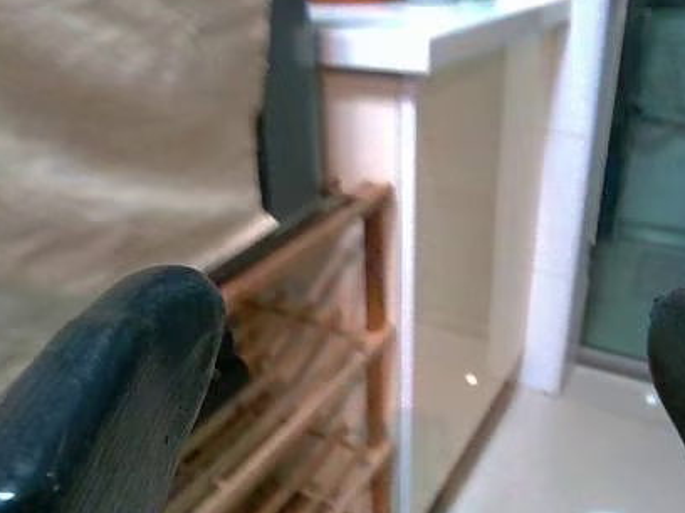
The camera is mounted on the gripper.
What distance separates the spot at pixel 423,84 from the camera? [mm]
Approximately 729 millimeters.
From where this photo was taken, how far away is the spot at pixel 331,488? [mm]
Approximately 877 millimeters.
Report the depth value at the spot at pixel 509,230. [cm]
Approximately 107.1 centimeters.
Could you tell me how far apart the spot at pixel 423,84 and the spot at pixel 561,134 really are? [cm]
Approximately 51.9 centimeters.
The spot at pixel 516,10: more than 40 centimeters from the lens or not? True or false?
True.
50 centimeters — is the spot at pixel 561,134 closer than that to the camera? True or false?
False.
